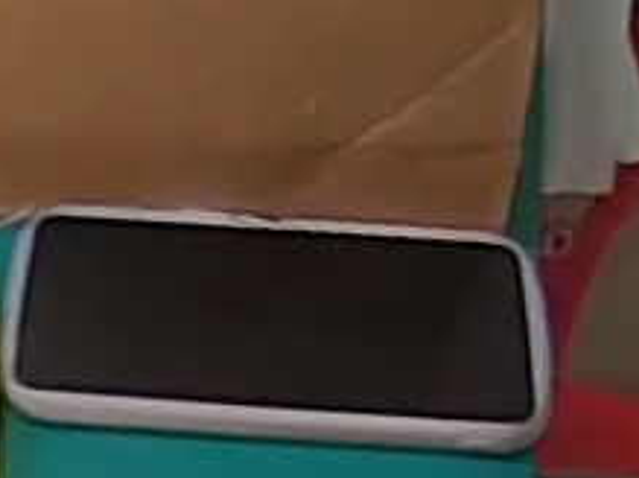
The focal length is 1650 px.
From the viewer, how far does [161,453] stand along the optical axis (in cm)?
51.1

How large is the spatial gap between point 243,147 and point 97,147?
4.9 centimetres

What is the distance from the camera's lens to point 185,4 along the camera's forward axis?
506 millimetres

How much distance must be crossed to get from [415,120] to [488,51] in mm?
33

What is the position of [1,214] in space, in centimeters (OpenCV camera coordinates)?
(-10.9, -0.8, 56.1)

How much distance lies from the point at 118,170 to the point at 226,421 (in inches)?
3.84

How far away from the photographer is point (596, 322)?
1559 millimetres

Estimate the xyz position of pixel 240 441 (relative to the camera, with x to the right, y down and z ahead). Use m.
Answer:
(-0.024, 0.062, 0.512)

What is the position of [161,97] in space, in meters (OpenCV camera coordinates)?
(-0.051, -0.046, 0.532)

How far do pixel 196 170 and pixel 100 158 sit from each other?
0.033m

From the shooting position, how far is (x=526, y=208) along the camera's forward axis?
0.566 metres

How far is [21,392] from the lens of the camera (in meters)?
0.506

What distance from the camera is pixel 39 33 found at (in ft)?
1.686

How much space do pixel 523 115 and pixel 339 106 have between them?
0.059 metres

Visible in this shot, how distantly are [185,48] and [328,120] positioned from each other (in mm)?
53

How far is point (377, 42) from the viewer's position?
518 mm

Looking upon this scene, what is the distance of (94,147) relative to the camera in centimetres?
54.5

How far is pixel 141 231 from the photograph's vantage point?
22.09 inches
